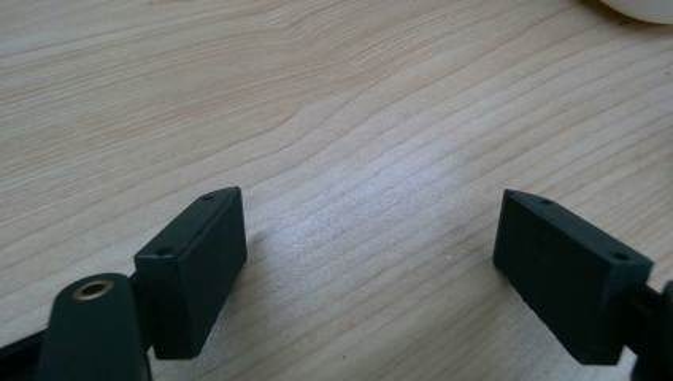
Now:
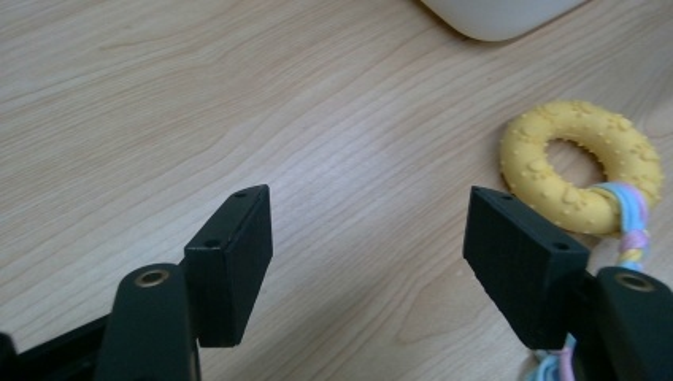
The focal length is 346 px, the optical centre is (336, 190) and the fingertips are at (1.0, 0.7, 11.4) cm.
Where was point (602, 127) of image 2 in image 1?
out of view
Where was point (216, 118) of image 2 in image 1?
[285, 92]
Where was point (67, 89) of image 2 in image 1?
[100, 44]
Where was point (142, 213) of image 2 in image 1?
[169, 209]
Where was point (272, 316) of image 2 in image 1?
out of view
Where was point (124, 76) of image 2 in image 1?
[173, 35]
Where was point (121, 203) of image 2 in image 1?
[142, 193]
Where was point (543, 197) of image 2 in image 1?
out of view
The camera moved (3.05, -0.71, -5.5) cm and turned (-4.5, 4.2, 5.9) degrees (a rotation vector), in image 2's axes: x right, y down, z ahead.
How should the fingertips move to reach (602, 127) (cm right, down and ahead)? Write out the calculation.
In image 1: out of view, so can't triangulate
Estimated depth ≈ 16.6 cm
Right of the camera ≈ 12.9 cm
Down from the camera ≈ -3.1 cm
Offset = (right, down, depth) − fingertips = (12.9, -3.1, 16.6) − (1.0, 0.7, 11.4) = (11.9, -3.8, 5.2) cm
If I closed now, would that point be between the fingertips? no
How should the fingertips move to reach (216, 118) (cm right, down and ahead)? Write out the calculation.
In image 1: (285, 92)
Lens distortion: small
Corrected for the turn = (285, 92) rotated by (4.5, -4.2, -5.9) degrees = (245, 68)
Disparity in y = 68 − 118 = -50 px
Pixels from centre = 68 − 190 = -122 px
Depth = (focal length × move down − pixels from centre × move ahead) / disparity = (346 × (-0.71) − (-122) × (-5.5)) / (-50) = (-245.66 − 671) / (-50) = -916.66 / (-50) = 18.3 cm
Right of the camera = (x − centre x) × depth / focal length = (216 − 336) × 18.3 / 346 = -6.3 cm
Down from the camera = (y − centre y) × depth / focal length = (118 − 190) × 18.3 / 346 = -3.8 cm
Offset = (right, down, depth) − fingertips = (-6.3, -3.8, 18.3) − (1.0, 0.7, 11.4) = (-7.3, -4.5, 6.9) cm
If I closed now, would that point be between the fingertips? no
